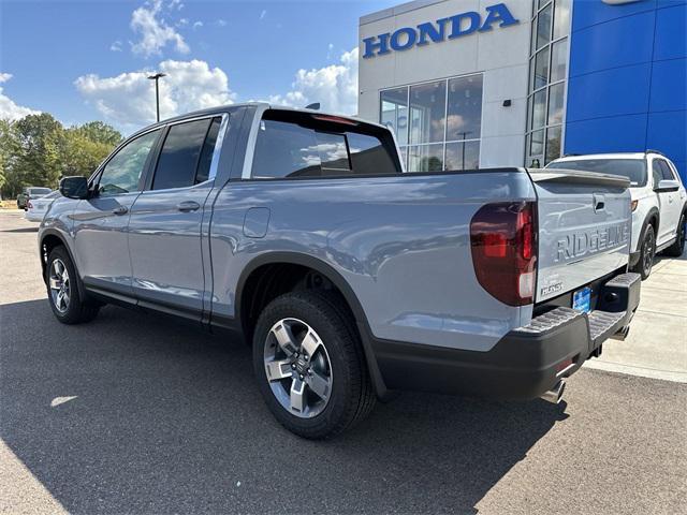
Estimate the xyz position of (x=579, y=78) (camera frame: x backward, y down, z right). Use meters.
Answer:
(-14.16, -5.15, 6.79)

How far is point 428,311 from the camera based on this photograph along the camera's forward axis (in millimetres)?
2188

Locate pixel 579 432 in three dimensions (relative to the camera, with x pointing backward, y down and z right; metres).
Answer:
(-2.87, 1.02, 1.38)

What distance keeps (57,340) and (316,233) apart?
11.0ft

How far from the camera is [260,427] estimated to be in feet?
9.57

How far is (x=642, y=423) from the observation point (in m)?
2.99

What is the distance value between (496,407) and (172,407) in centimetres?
212

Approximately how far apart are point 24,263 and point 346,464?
9276mm

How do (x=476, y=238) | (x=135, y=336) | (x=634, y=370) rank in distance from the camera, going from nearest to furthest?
(x=476, y=238) → (x=634, y=370) → (x=135, y=336)

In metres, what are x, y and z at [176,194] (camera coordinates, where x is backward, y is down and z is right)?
(-3.47, -0.44, -1.18)

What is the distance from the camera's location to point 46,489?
91.3 inches

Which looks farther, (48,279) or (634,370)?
(48,279)

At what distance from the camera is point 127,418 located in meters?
3.01

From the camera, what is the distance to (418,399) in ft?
11.0

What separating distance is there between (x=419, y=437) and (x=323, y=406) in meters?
0.62

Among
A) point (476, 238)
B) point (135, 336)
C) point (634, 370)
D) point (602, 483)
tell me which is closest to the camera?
point (476, 238)

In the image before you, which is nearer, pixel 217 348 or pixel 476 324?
pixel 476 324

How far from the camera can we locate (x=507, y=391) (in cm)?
208

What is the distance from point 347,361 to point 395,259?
613 millimetres

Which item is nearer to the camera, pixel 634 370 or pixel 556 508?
pixel 556 508

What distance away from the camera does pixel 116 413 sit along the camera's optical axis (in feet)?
10.1

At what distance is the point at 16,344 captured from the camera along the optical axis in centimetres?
446

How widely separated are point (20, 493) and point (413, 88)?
18.0 metres
